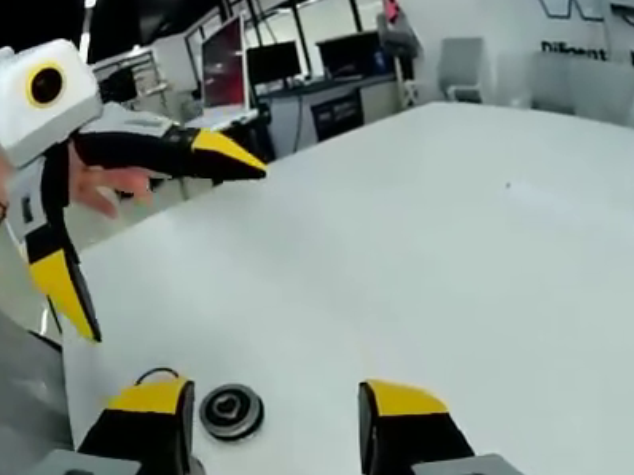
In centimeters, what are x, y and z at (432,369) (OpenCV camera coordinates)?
(8.3, 9.2, 21.6)

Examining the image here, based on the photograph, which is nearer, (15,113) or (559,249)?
(15,113)

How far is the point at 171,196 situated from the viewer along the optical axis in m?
3.128

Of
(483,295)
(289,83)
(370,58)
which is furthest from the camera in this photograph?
(289,83)

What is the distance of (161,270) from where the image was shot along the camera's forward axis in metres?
0.400

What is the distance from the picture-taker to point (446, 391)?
197 mm

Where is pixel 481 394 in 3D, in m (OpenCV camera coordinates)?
(0.111, 0.104, 0.187)

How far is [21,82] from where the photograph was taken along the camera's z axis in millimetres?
113

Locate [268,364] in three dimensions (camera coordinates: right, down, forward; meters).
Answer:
(-0.036, 0.099, 0.248)

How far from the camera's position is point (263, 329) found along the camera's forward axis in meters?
0.283

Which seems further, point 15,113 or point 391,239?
point 391,239

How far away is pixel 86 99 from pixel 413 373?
0.280 metres

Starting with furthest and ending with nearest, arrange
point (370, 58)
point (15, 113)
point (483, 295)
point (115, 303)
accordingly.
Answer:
point (370, 58) → point (115, 303) → point (483, 295) → point (15, 113)

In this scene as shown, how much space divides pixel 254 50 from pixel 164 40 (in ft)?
10.732

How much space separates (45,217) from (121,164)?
82 millimetres

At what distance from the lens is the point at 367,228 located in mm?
404

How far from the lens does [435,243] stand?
350 mm

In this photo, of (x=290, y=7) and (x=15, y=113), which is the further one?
(x=290, y=7)

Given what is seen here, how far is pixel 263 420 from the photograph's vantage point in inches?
8.00

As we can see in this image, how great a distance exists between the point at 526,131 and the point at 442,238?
0.495 meters

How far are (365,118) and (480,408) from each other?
236.0cm

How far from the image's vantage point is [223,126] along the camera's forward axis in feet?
2.206

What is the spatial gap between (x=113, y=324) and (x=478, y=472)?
1.210 ft
